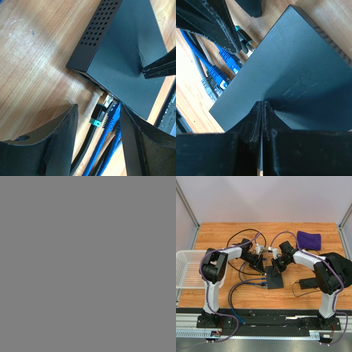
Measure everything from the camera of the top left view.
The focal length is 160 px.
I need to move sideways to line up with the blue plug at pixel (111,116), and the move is 1.5cm to the right.
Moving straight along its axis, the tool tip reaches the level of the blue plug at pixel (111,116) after 0.9cm.
